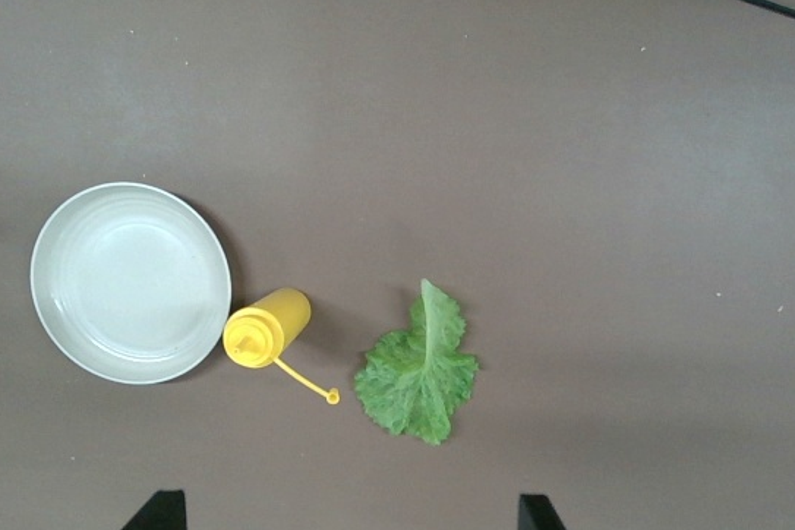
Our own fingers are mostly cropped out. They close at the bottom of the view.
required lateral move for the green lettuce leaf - Right.
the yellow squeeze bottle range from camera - 425 mm.
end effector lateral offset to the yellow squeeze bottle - 83 mm left.
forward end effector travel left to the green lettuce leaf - 391 mm.
